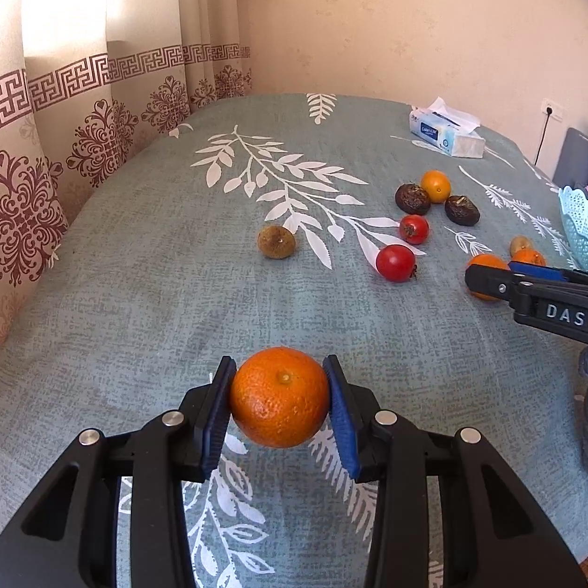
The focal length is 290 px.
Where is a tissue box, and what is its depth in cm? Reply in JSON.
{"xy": [434, 127], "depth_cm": 38.2}
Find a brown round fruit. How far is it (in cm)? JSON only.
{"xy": [275, 242], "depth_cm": 20.5}
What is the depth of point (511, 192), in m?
0.311
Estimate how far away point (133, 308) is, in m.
0.175
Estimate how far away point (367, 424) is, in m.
0.074
